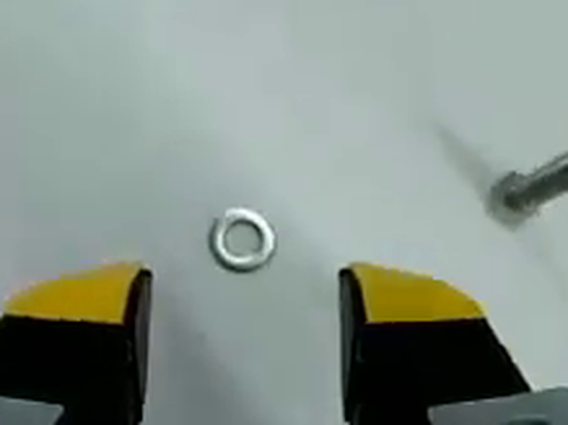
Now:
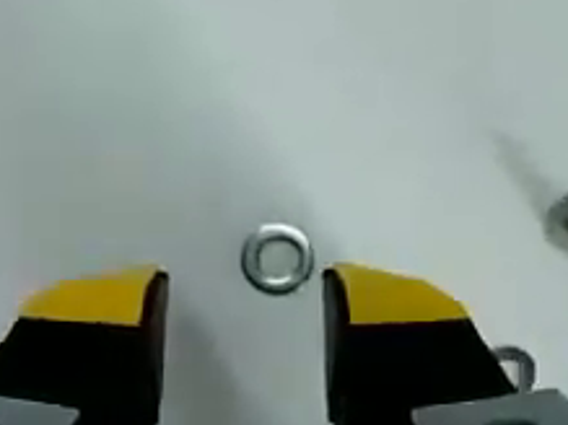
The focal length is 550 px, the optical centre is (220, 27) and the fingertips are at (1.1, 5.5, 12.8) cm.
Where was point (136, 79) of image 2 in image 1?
[109, 91]
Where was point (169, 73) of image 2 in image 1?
[139, 85]
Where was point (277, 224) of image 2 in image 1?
[240, 209]
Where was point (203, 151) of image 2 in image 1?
[171, 150]
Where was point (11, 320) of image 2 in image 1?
out of view
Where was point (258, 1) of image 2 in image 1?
[215, 18]
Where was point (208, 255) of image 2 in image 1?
[179, 240]
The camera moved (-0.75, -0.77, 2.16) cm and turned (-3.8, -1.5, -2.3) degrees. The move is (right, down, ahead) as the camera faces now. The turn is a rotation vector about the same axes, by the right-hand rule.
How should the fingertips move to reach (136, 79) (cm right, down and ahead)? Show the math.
Same point in image 1: (109, 91)
Lens distortion: small
With the camera's turn undone = (109, 91) rotated by (3.8, 1.5, 2.3) degrees = (123, 50)
Parallax in y = 50 - 79 = -29 px
Pixels from centre = 50 - 27 = 23 px
Depth = (focal length * move down - pixels from centre * move ahead) / parallax = (550 * (-0.77) - 23 * 2.16) / (-29) = (-423.5 - 49.68) / (-29) = -473.18 / (-29) = 16.3 cm
Right of the camera = (x - centre x) * depth / focal length = (136 - 220) * 16.3 / 550 = -2.5 cm
Down from the camera = (y - centre y) * depth / focal length = (79 - 27) * 16.3 / 550 = 1.5 cm
Offset = (right, down, depth) - fingertips = (-2.5, 1.5, 16.3) - (1.1, 5.5, 12.8) = (-3.6, -4.0, 3.5) cm
Would closing now pinch that exact spot? no
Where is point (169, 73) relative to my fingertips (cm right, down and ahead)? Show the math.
Same point in image 1: (139, 85)
Lens distortion: small
With the camera's turn undone = (139, 85) rotated by (3.8, 1.5, 2.3) degrees = (152, 45)
Parallax in y = 45 - 73 = -28 px
Pixels from centre = 45 - 27 = 18 px
Depth = (focal length * move down - pixels from centre * move ahead) / parallax = (550 * (-0.77) - 18 * 2.16) / (-28) = (-423.5 - 38.88) / (-28) = -462.38 / (-28) = 16.5 cm
Right of the camera = (x - centre x) * depth / focal length = (169 - 220) * 16.5 / 550 = -1.5 cm
Down from the camera = (y - centre y) * depth / focal length = (73 - 27) * 16.5 / 550 = 1.4 cm
Offset = (right, down, depth) - fingertips = (-1.5, 1.4, 16.5) - (1.1, 5.5, 12.8) = (-2.6, -4.1, 3.7) cm
Would closing now pinch that exact spot? no
